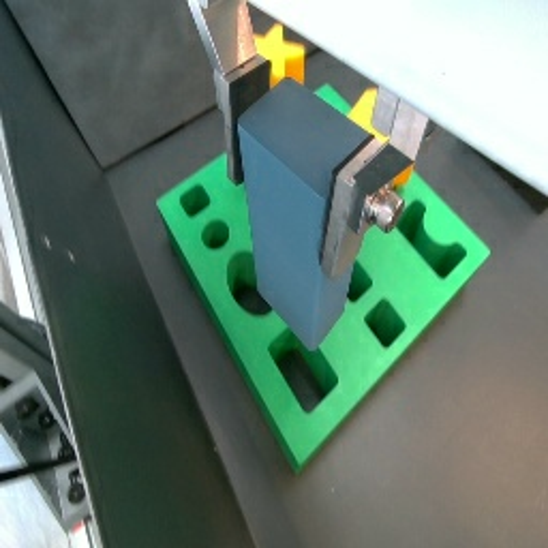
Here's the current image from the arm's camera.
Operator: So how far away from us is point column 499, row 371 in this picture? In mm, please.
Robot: Estimated at 314 millimetres.
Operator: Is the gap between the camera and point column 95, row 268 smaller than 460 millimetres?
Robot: yes
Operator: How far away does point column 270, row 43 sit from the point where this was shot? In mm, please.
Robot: It's 266 millimetres away.
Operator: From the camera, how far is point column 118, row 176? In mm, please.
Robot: Its depth is about 416 millimetres.
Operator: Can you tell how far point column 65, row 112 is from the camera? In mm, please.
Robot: 391 millimetres from the camera.
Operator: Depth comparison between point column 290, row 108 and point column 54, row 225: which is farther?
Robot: It would be point column 54, row 225.
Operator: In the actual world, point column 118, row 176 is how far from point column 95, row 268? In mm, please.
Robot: Roughly 182 millimetres.
